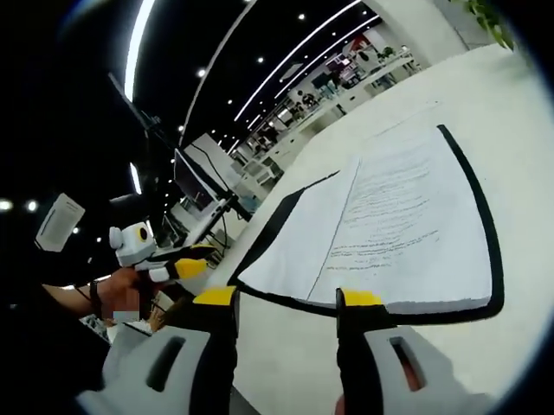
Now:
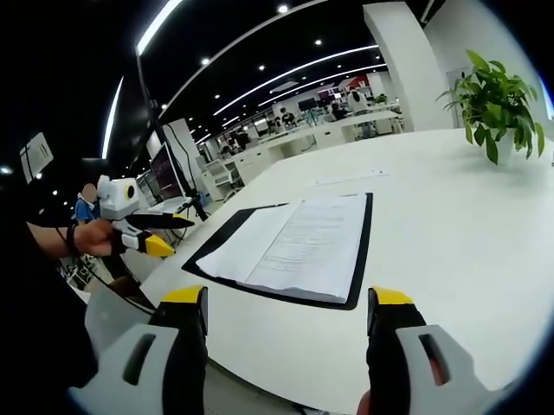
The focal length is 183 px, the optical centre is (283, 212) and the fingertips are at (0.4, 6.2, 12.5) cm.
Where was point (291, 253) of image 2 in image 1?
[373, 235]
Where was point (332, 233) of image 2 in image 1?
[426, 183]
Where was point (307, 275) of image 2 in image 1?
[417, 266]
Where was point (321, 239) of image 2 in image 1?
[413, 199]
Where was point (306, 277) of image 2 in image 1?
[417, 270]
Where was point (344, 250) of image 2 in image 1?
[462, 203]
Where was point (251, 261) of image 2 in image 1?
[314, 262]
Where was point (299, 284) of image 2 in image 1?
[406, 289]
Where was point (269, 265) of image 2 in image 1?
[343, 263]
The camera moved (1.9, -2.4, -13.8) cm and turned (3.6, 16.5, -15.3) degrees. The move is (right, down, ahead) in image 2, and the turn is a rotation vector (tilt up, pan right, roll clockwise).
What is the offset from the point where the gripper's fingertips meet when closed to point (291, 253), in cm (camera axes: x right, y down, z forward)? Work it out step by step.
In image 1: (373, 235)
Lens distortion: too large to triangulate
Depth ~ 34.1 cm
Right of the camera ~ 1.5 cm
Down from the camera ~ 7.9 cm
Offset = (right, down, depth) - fingertips = (1.5, 7.9, 34.1) - (0.4, 6.2, 12.5) = (1.1, 1.7, 21.6) cm
Between the fingers? no
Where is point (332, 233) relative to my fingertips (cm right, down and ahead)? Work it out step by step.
In image 1: (426, 183)
Lens distortion: too large to triangulate
Depth ~ 34.8 cm
Right of the camera ~ 9.6 cm
Down from the camera ~ 4.1 cm
Offset = (right, down, depth) - fingertips = (9.6, 4.1, 34.8) - (0.4, 6.2, 12.5) = (9.2, -2.1, 22.3) cm
Between the fingers? no
